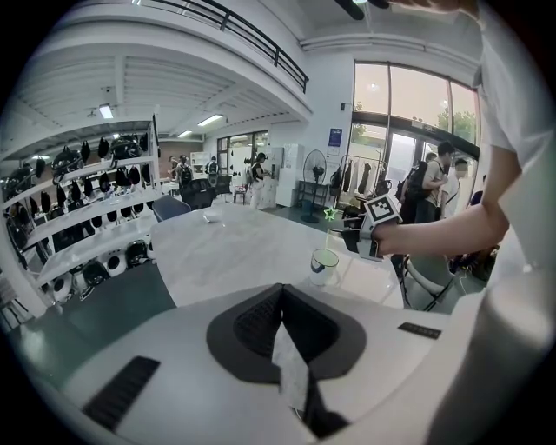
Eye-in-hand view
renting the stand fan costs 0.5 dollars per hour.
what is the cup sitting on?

the cup is sitting on the white table.

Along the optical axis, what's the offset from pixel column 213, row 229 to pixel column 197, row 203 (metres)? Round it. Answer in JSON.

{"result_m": 0.96}

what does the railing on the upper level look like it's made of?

it looks like it's made of dark metal.

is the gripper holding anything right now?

no, it doesn't seem to be holding anything.

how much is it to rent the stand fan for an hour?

0.5 dollars

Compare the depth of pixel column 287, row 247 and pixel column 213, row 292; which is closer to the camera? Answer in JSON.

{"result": "pixel column 213, row 292"}

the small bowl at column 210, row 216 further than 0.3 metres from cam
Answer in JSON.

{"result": true}

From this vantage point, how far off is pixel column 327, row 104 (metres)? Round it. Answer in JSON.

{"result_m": 2.61}

